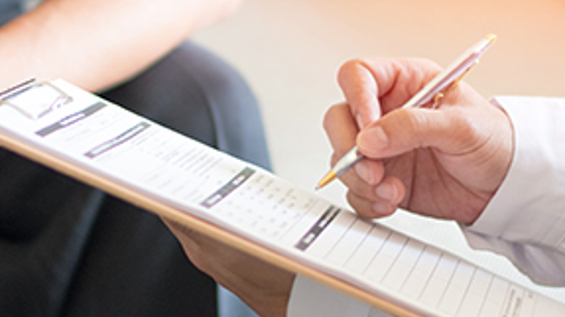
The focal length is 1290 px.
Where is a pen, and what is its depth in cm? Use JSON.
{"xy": [422, 99], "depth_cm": 67.1}
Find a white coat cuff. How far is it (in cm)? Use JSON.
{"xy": [538, 176], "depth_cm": 69.2}
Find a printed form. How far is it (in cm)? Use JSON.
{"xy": [290, 223], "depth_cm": 60.0}
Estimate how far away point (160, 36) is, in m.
0.87
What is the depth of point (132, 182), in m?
0.58
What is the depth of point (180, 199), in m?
0.58
